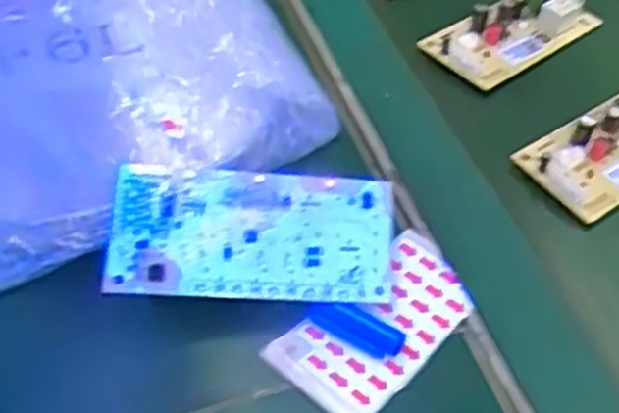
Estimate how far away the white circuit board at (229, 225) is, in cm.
32.4
